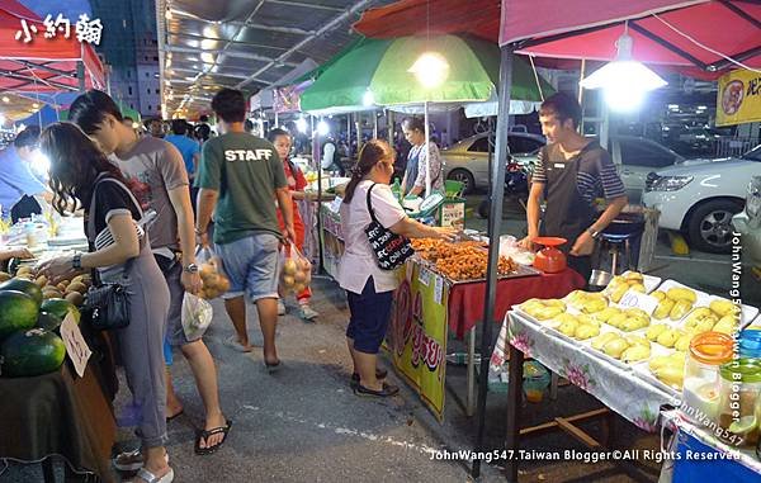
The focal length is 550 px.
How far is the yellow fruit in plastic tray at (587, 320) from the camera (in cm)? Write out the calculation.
Opposite edges: (577, 318), (599, 321)
True span ≈ 10.7 cm
Span in the image = √((599 - 577)² + (321 - 318)²) = 22 px
Depth = focal length · true span / span in the image = 550 · 10.7 / 22 = 267.5 cm
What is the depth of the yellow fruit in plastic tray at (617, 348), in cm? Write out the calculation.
Opposite edges: (623, 337), (609, 356)
True span ≈ 9.6 cm
Span in the image = √((623 - 609)² + (356 - 337)²) = 24 px
Depth = focal length · true span / span in the image = 550 · 9.6 / 24 = 220.0 cm
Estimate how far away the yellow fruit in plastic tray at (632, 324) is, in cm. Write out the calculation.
Opposite edges: (619, 324), (649, 324)
True span ≈ 13.9 cm
Span in the image = 649 - 619 = 30 px
Depth = focal length · true span / span in the image = 550 · 13.9 / 30 = 254.8 cm
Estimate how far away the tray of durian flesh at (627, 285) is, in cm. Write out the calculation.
Opposite edges: (605, 293), (643, 278)
True span ≈ 22.8 cm
Span in the image = √((643 - 605)² + (293 - 278)²) = 41 px
Depth = focal length · true span / span in the image = 550 · 22.8 / 41 = 305.9 cm
